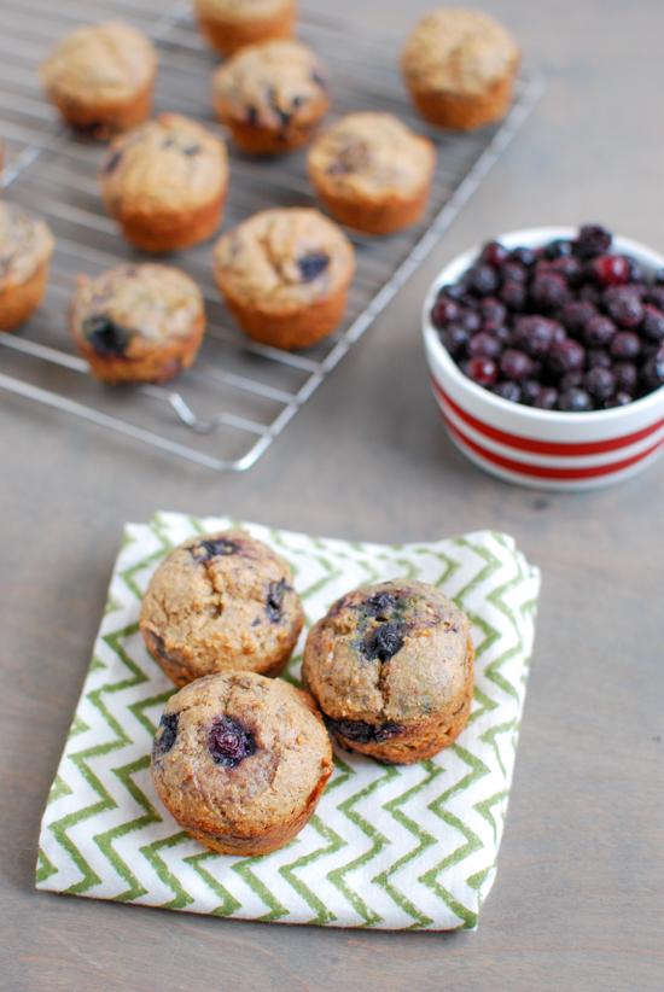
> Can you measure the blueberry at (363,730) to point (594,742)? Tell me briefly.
Roughly 3.1 in in a straight line.
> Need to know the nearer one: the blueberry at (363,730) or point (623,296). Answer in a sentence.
That's the blueberry at (363,730).
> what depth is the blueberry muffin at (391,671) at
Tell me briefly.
18.6 in.
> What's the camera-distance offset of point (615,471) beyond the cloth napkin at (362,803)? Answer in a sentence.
Point (615,471) sits 3.4 in further back.
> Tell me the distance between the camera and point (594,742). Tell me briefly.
Roughly 20.3 in from the viewpoint.
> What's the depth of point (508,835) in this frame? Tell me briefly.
Looks like 19.5 in.
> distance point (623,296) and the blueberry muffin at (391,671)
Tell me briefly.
Estimated: 6.5 in.
